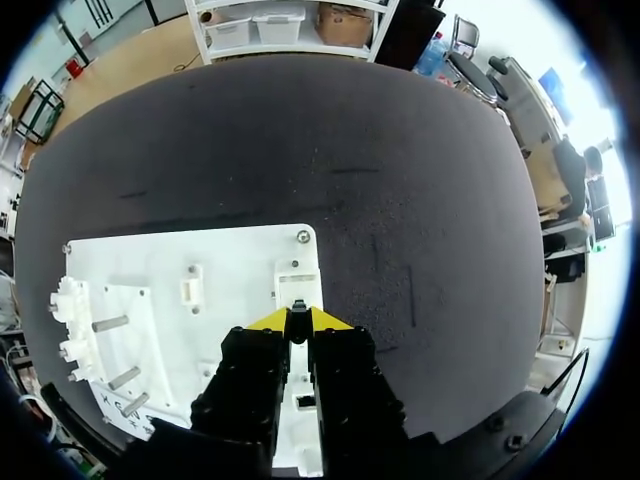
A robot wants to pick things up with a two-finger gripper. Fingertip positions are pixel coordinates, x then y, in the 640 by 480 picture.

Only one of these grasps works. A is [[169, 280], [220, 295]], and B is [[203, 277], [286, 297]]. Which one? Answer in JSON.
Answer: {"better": "A", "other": "finger_hits_object"}

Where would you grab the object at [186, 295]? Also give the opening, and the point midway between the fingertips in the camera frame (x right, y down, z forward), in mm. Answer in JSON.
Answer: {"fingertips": [[174, 290], [213, 293]], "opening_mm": 34, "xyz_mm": [-85, 43, 135]}

